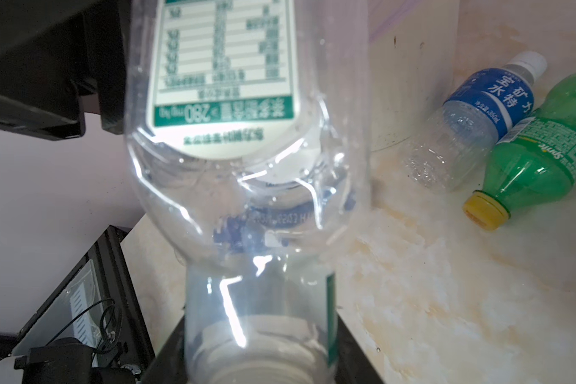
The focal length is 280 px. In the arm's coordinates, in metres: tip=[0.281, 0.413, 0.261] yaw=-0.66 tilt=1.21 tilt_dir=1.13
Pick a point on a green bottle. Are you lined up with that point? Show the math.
Green bottle: at (564, 142)
Where the gripper would land, going straight down: (256, 324)
Error right in the picture ≈ 0.185 m
Error up in the picture ≈ 0.133 m
Picture right, in the arm's axes = (cos(yaw), sin(yaw)) = (cos(-0.66), sin(-0.66)) = (0.790, -0.613)
Picture up, in the arm's axes = (-sin(yaw), cos(yaw)) = (0.613, 0.790)
Move = error right · picture right + error up · picture up = 0.185 · (0.790, -0.613) + 0.133 · (0.613, 0.790) = (0.228, -0.008) m
Target = tip + move = (0.281, 0.413) + (0.228, -0.008) = (0.509, 0.405) m
Length of the move = √(0.228² + (-0.008)²) = 0.228 m
Lined up (within 0.02 m)? 0.228 ≥ 0.02, so no
